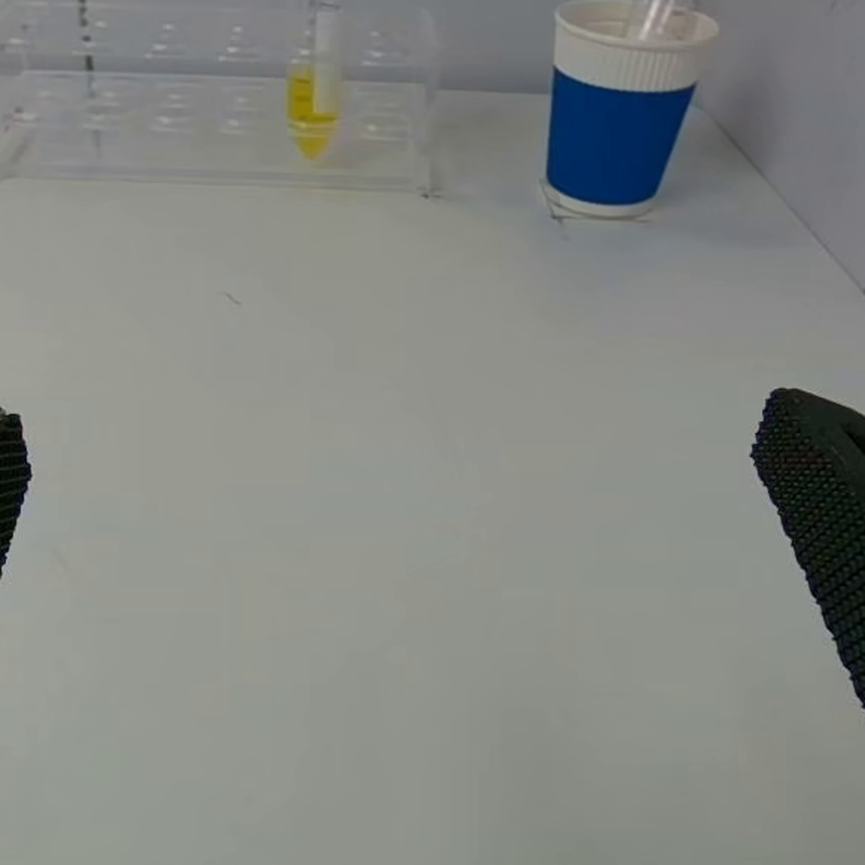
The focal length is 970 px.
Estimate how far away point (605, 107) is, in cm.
46.2
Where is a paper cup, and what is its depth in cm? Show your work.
Pixel: (624, 79)
Endpoints: (551, 103), (683, 113)
Apparent size = √((683 - 551)² + (113 - 103)²) = 132 px
Physical size ≈ 6.3 cm
Depth = focal length × physical size / apparent size = 970 × 6.3 / 132 = 46.3 cm
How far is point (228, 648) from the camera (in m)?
0.275
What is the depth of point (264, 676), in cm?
26.8
